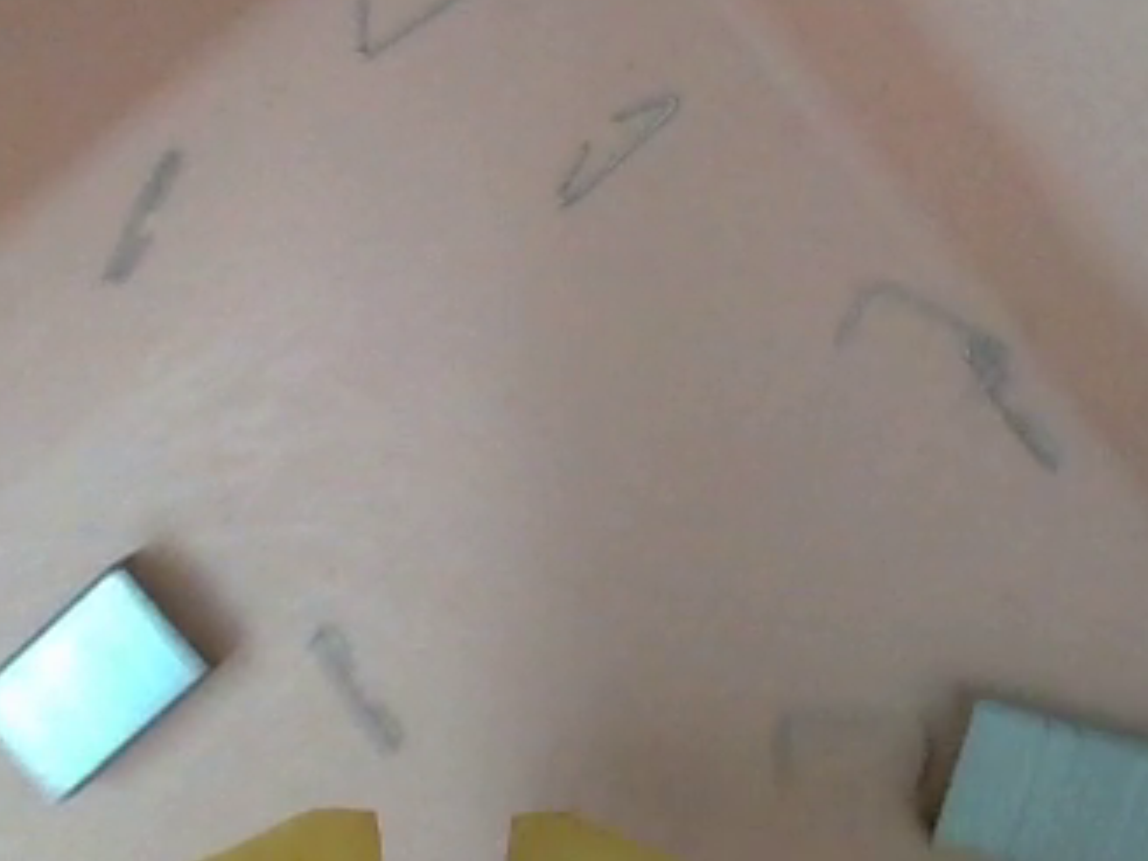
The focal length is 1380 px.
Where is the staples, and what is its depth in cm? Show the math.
Position in the image: (92, 677)
Opposite edges: (43, 635), (134, 737)
Apparent size = √((134 - 43)² + (737 - 635)²) = 137 px
Actual size ≈ 1.2 cm
Depth = focal length × actual size / apparent size = 1380 × 1.2 / 137 = 12.1 cm
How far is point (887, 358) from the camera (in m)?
0.113
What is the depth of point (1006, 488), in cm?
11.2
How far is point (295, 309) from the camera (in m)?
0.118
